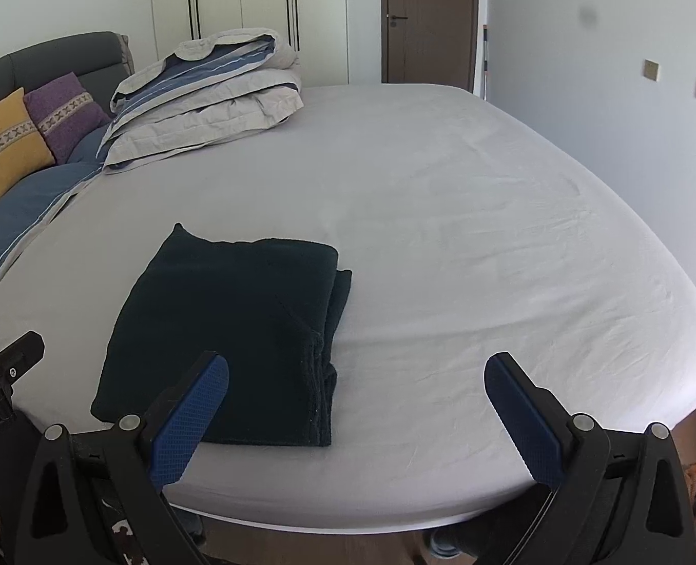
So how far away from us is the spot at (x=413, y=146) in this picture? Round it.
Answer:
Roughly 0.71 m
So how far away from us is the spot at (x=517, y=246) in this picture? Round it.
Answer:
Roughly 0.41 m
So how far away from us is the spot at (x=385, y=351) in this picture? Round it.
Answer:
Roughly 0.31 m
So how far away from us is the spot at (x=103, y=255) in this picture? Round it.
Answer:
Roughly 0.46 m
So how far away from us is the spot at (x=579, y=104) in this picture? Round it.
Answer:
Roughly 1.23 m
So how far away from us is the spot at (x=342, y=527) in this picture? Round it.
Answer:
Roughly 0.21 m
